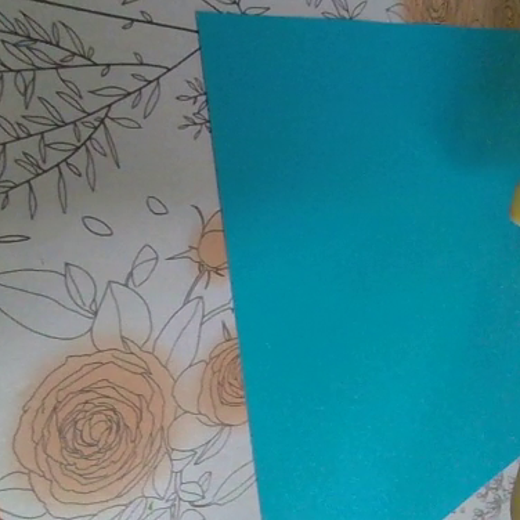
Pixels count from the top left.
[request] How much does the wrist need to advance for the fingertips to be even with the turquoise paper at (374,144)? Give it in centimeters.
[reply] About 10.6 centimeters along the axis.
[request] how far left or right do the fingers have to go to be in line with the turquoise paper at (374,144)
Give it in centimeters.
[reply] Probably 4.0 centimeters right.
